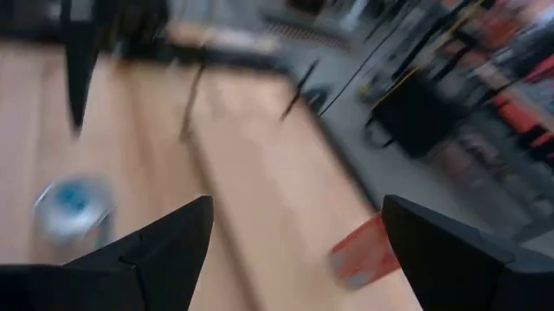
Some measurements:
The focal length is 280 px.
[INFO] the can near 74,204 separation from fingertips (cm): 21.0
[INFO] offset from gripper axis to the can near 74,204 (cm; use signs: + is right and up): -17.4, -5.9
